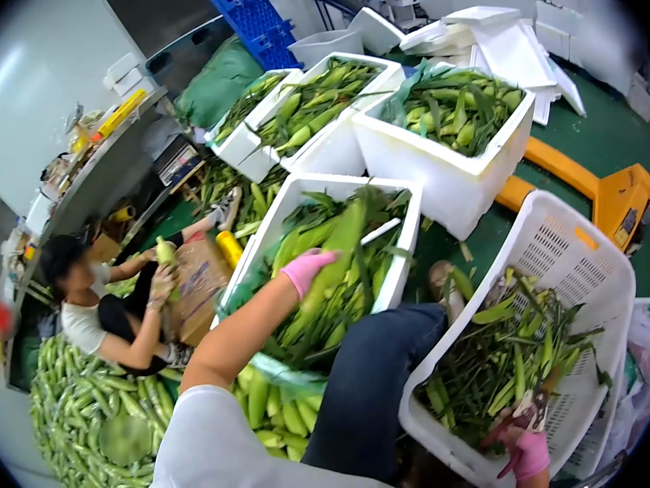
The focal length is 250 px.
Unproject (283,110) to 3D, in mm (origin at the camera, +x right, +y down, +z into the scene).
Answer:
(-165, -555, 923)

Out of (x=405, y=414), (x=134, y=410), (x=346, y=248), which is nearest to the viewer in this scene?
(x=405, y=414)

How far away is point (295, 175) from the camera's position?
83.1cm

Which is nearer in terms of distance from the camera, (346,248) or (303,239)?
(346,248)

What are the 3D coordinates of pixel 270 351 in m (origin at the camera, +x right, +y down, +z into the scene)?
(-0.133, 0.272, 0.577)

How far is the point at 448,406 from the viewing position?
53.1cm

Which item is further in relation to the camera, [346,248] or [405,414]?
[346,248]

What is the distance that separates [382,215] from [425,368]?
1.363 ft

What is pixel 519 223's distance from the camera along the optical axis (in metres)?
0.477

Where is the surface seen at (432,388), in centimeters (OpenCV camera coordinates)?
(30.8, 40.8, 57.3)

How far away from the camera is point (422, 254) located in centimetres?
88.7

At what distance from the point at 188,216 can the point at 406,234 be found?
154.3 cm

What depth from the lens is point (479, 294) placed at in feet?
1.435

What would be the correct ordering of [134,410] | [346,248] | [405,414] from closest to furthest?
[405,414] < [346,248] < [134,410]

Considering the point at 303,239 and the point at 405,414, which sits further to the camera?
the point at 303,239

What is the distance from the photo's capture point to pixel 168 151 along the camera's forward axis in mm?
1583

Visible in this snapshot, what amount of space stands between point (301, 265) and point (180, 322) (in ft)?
2.210

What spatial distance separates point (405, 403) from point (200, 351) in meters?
0.366

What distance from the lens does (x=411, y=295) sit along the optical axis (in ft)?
2.697

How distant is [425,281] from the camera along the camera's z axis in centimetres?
83.7

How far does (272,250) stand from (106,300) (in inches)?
27.17

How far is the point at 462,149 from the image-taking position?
20.31 inches

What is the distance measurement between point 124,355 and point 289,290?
711 millimetres
